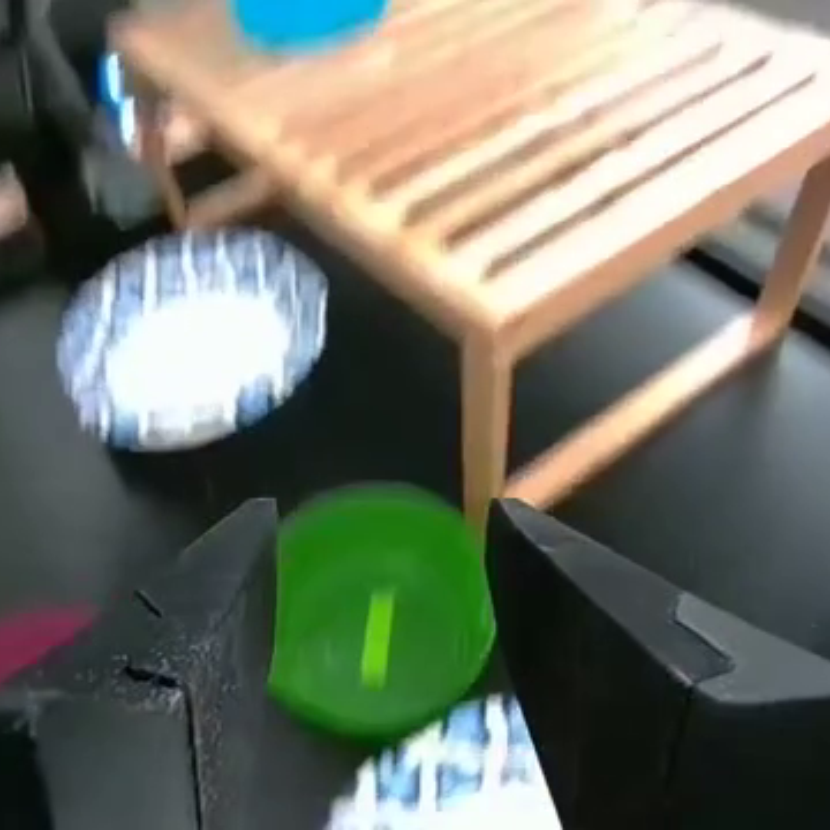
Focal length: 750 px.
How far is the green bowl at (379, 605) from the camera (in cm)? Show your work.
Actual size: about 12.0 cm
Edges: (376, 736), (393, 487)
Size in pixels = sqrt((393 - 376)^2 + (736 - 487)^2) = 250 px
Distance = focal length * actual size / size in pixels = 750 * 12.0 / 250 = 36.0 cm
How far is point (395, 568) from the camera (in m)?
0.40
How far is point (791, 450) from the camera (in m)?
0.42
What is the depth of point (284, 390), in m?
0.51
